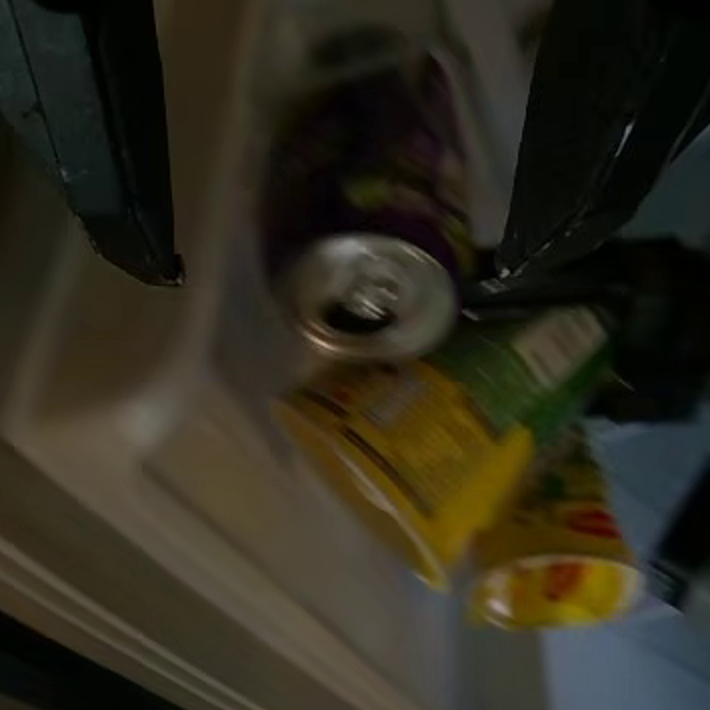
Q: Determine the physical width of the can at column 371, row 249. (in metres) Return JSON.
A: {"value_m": 0.058}
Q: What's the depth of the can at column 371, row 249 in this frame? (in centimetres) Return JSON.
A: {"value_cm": 20.9}
